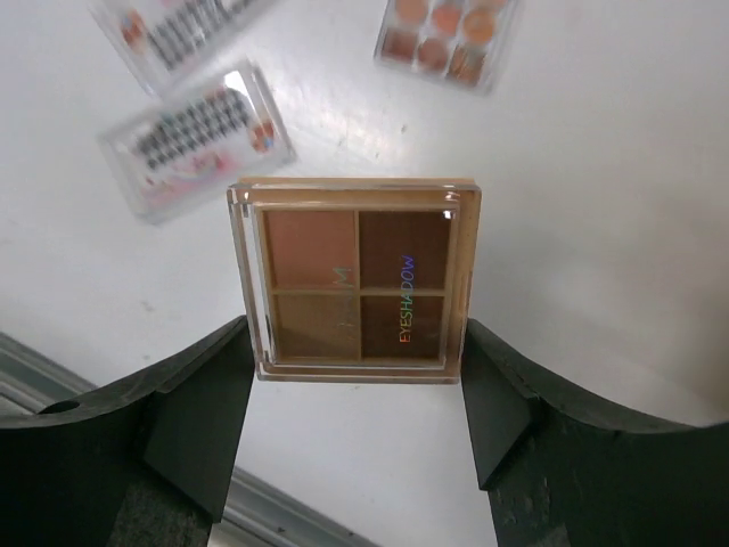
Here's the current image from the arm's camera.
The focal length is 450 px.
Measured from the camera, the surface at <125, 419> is 7.0 centimeters away.
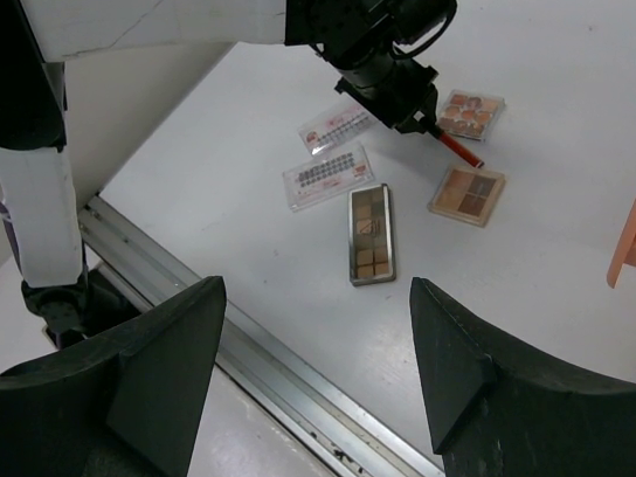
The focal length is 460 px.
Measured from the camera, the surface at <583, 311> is 42.3 centimeters away.
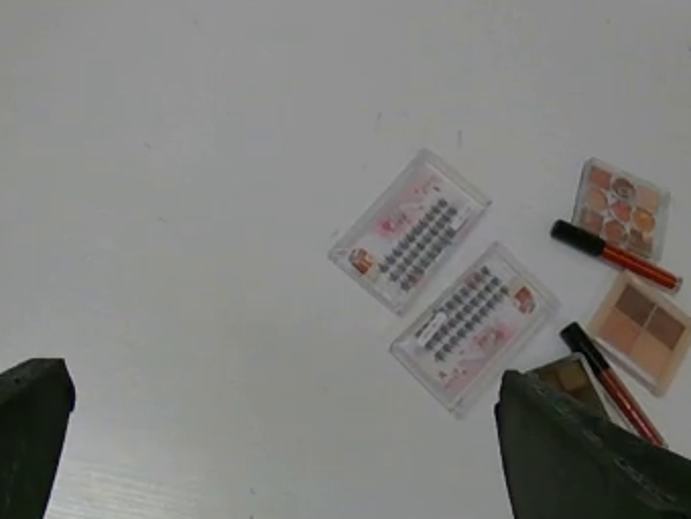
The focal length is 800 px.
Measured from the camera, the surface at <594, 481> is 10.0 centimeters away.
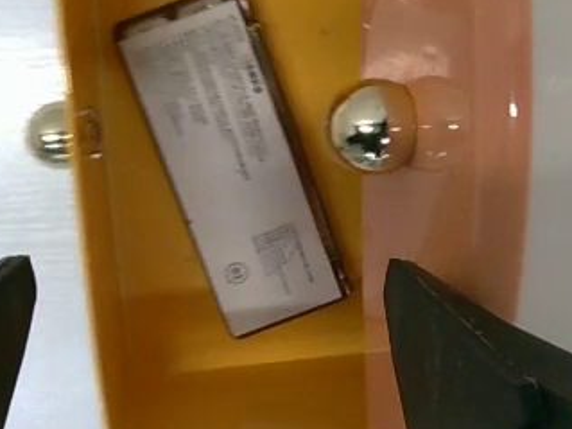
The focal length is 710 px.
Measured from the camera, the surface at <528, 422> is 8.0 centimeters away.
